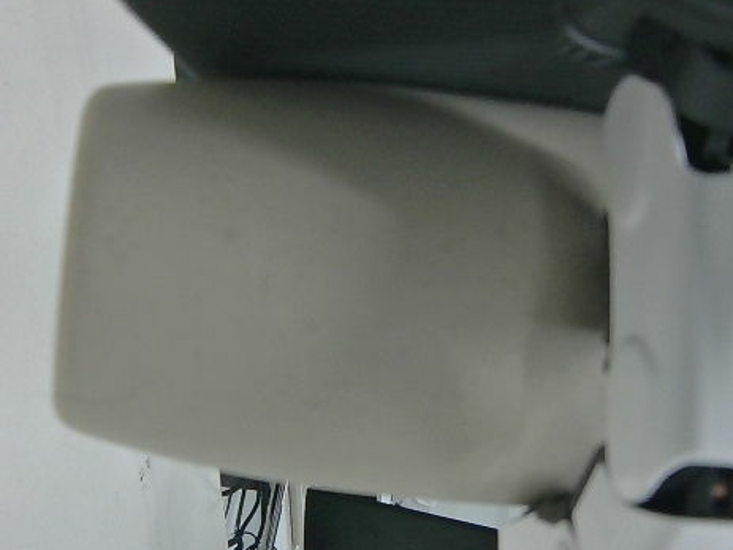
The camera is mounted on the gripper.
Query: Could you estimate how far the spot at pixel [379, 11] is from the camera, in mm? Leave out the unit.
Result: 84
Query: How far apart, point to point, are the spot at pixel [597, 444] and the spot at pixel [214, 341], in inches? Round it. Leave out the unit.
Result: 2
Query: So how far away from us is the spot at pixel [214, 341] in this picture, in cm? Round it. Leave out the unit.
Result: 10
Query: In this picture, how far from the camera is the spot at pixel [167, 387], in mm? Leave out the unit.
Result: 100
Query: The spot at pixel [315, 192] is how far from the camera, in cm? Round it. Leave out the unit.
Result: 10
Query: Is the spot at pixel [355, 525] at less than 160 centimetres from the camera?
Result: Yes
